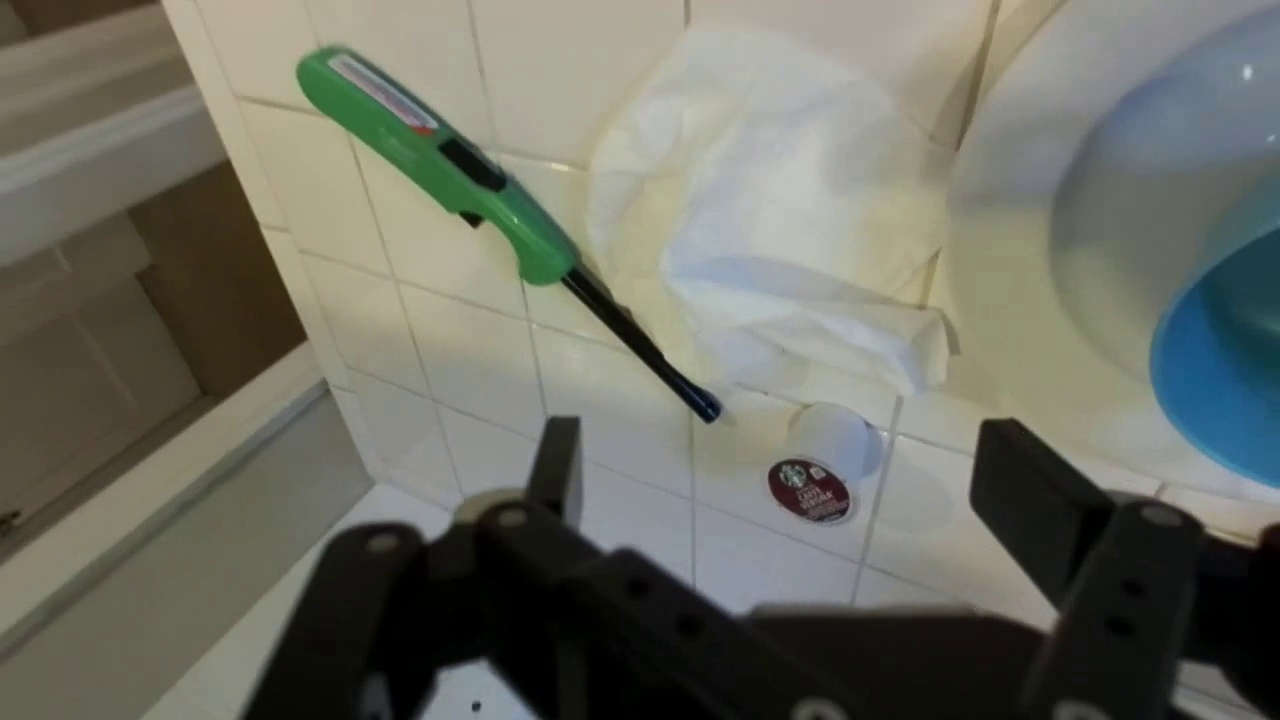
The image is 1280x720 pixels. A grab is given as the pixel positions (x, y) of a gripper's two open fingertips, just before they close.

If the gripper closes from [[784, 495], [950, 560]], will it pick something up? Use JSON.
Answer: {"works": false, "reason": "misses"}

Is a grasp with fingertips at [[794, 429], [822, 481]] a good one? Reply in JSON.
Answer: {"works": false, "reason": "too_narrow"}

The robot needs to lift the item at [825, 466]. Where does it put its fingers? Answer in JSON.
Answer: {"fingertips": [[770, 423], [894, 481]]}

